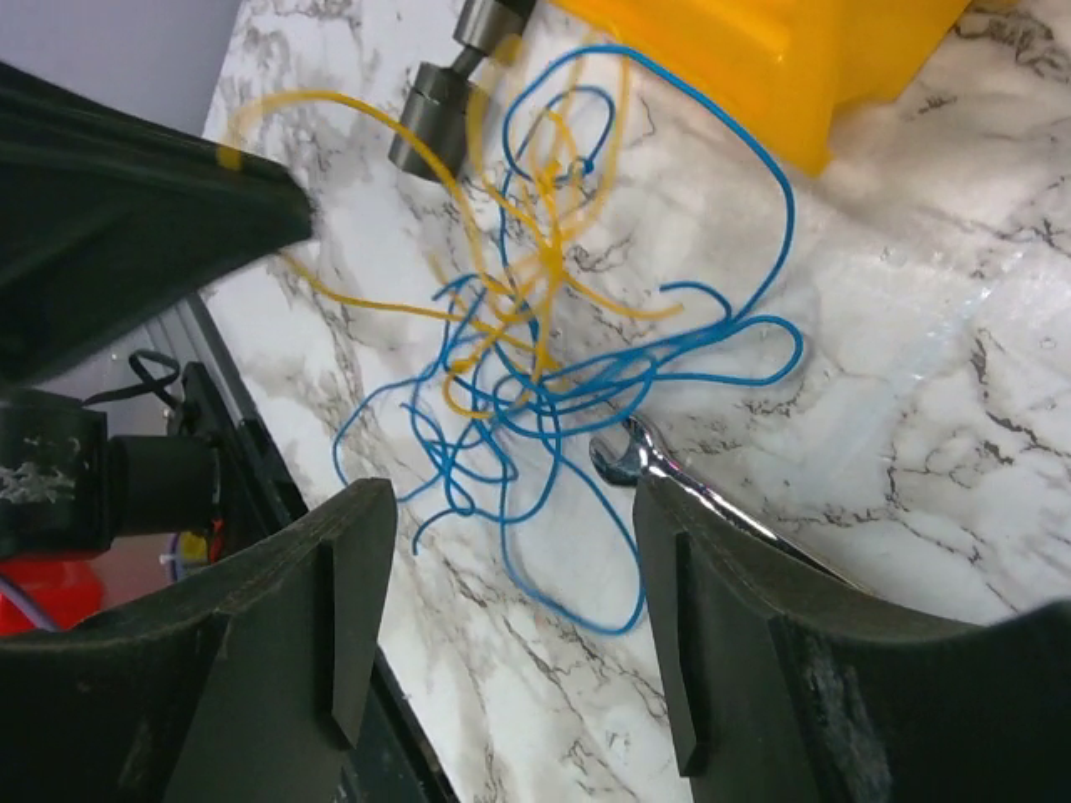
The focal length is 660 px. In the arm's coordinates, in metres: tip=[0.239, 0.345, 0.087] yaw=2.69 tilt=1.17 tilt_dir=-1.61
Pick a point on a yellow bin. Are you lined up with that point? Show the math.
Yellow bin: at (782, 62)
Going straight down, the gripper lands at: (682, 491)
Offset right in the image ≈ 0.059 m
Offset up in the image ≈ 0.089 m
Image right, in the arm's axes = (cos(yaw), sin(yaw)) = (cos(2.69), sin(2.69)) = (-0.900, 0.436)
Image up, in the arm's axes = (-sin(yaw), cos(yaw)) = (-0.436, -0.900)
Move = offset right · image right + offset up · image up = 0.059 · (-0.900, 0.436) + 0.089 · (-0.436, -0.900) = (-0.092, -0.054) m
Goal = tip + move = (0.239, 0.345) + (-0.092, -0.054) = (0.147, 0.291) m
Length of the move = √((-0.092)² + (-0.054)²) = 0.107 m
Lined up (within 0.02 m)? 0.107 ≥ 0.02, so no
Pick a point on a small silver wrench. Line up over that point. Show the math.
Small silver wrench: at (645, 455)
Going straight down, the gripper lands at: (682, 491)
Offset right in the image ≈ -0.011 m
Offset up in the image ≈ 0.011 m
Image right, in the arm's axes = (cos(yaw), sin(yaw)) = (cos(2.69), sin(2.69)) = (-0.900, 0.436)
Image up, in the arm's axes = (-sin(yaw), cos(yaw)) = (-0.436, -0.900)
Move = offset right · image right + offset up · image up = -0.011 · (-0.900, 0.436) + 0.011 · (-0.436, -0.900) = (0.005, -0.015) m
Goal = tip + move = (0.239, 0.345) + (0.005, -0.015) = (0.244, 0.330) m
Length of the move = √(0.005² + (-0.015)²) = 0.016 m
Lined up to begin with (within 0.02 m)? 0.016 < 0.02, so yes
